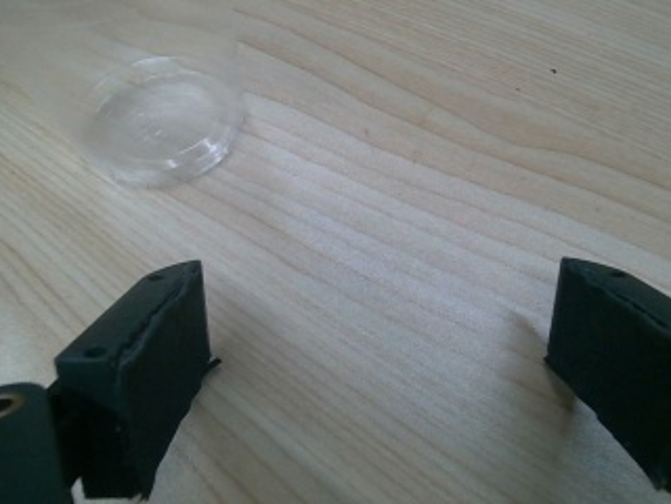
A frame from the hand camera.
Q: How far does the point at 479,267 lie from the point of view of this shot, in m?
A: Maybe 0.113 m.
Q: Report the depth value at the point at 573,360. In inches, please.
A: About 3.2 in.
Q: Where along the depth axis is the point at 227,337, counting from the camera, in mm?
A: Around 105 mm.
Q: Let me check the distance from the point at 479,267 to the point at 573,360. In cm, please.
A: Close to 3.6 cm.
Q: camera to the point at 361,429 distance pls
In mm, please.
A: Somewhere near 95 mm.
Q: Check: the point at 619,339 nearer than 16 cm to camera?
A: Yep.
